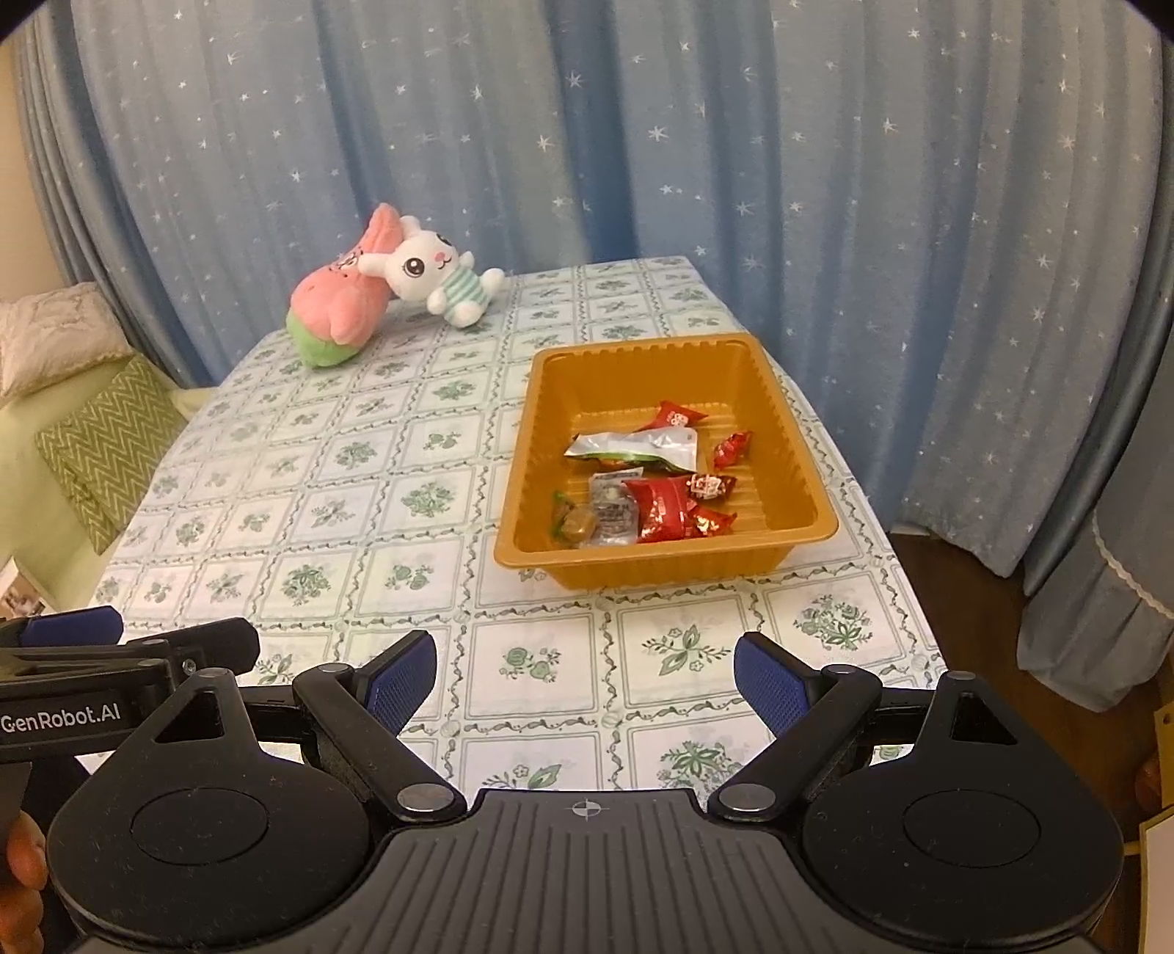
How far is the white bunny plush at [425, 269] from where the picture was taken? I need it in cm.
66.8
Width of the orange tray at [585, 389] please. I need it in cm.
21.5
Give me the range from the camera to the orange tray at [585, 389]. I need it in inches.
20.8
